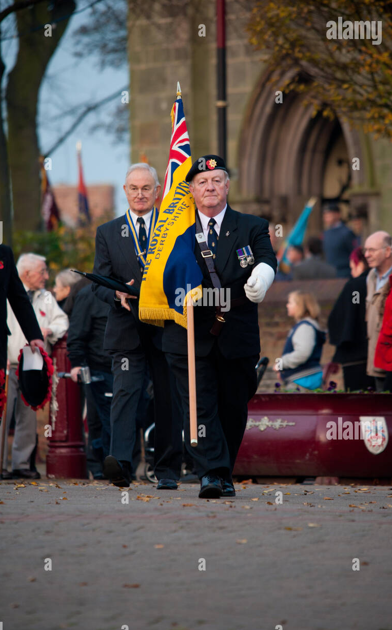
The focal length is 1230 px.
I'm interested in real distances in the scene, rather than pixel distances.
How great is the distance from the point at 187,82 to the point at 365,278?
12.2m

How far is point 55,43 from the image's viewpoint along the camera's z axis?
21.6m

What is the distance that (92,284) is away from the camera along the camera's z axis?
8302mm

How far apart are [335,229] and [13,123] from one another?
7206 mm

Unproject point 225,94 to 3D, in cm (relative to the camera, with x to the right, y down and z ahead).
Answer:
(38, -280, 1570)

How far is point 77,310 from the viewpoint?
1096 cm

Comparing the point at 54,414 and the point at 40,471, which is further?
the point at 40,471

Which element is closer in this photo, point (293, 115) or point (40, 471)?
point (40, 471)

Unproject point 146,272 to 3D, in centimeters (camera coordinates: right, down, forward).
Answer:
(-31, -27, 778)

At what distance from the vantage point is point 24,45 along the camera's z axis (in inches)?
826

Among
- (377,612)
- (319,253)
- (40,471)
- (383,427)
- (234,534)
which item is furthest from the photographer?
(319,253)

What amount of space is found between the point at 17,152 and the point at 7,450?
982cm

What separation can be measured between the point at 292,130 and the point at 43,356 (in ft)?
44.3

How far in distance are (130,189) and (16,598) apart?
3.90 meters

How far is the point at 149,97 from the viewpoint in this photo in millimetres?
23795

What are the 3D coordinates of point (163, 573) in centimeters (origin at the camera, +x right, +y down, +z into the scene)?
(-14, 110, 525)

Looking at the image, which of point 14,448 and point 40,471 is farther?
point 40,471

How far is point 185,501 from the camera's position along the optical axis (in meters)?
7.18

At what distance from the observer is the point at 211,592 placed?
4986 mm

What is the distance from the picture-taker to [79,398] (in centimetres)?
1121

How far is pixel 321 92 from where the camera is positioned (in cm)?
1587

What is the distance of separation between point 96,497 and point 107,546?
1880 mm

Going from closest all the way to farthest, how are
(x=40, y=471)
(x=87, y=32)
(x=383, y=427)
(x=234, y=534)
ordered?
(x=234, y=534) < (x=383, y=427) < (x=40, y=471) < (x=87, y=32)
